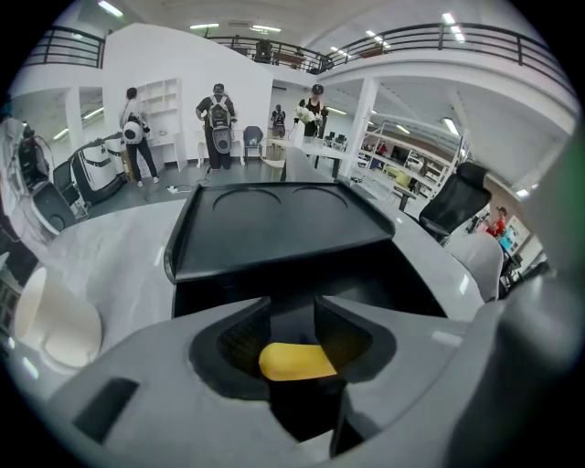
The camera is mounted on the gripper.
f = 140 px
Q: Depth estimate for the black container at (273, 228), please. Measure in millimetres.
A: Estimated at 140 millimetres.
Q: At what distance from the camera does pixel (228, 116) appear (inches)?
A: Roughly 71.9 inches from the viewpoint.
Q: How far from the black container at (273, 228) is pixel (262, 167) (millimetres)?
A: Straight line: 2973 millimetres.
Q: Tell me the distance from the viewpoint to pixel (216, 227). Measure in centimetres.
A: It's roughly 12.9 centimetres from the lens.
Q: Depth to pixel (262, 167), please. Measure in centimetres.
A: It's about 273.2 centimetres away.
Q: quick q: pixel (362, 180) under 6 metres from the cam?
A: yes
